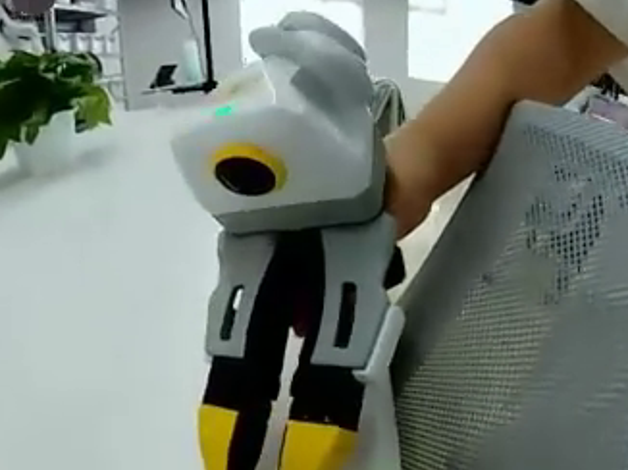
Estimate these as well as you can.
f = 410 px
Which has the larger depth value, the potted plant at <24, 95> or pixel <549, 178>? The potted plant at <24, 95>.
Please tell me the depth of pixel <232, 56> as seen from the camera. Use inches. Approximately 195.6 in.
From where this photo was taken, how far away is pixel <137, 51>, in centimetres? Approximately 469.0 cm.
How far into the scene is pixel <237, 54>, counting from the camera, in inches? Approximately 195.5 in.
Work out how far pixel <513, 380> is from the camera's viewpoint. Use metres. Approximately 0.176 m.
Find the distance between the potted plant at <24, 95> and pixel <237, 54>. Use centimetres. Approximately 485.2 cm.
